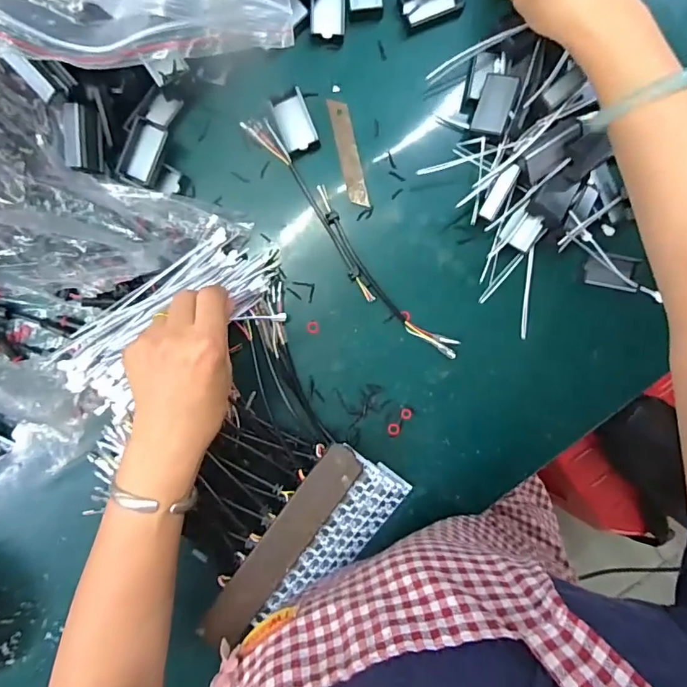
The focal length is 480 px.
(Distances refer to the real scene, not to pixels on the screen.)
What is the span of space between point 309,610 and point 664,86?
0.401 metres

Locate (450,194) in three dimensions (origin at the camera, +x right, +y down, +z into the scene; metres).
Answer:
(0.097, -0.135, 0.431)

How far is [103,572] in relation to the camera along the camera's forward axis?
0.338 meters

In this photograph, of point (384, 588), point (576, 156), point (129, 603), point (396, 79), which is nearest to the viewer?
point (384, 588)

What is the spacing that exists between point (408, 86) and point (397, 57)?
0.087 feet

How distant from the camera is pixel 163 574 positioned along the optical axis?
0.351 metres

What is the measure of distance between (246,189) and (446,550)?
0.340 meters

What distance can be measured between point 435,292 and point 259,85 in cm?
24.0

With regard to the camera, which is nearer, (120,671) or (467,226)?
(120,671)

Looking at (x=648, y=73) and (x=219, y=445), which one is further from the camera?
(x=219, y=445)

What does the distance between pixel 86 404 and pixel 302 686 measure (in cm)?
31.1

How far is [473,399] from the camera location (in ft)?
1.473

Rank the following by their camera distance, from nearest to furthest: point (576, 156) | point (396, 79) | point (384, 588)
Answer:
point (384, 588) → point (576, 156) → point (396, 79)

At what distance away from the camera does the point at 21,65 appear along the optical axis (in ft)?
1.174

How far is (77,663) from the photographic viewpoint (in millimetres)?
328

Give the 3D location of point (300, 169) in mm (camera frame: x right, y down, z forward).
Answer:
(-38, -157, 429)

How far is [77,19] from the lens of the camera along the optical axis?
248 mm

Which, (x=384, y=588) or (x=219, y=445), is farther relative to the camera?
(x=219, y=445)

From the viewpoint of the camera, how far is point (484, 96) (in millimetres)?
406

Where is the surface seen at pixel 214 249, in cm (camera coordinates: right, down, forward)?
(-11.0, -8.0, 40.7)

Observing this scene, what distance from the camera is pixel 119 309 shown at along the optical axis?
0.401 metres

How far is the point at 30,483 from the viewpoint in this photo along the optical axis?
0.449 meters
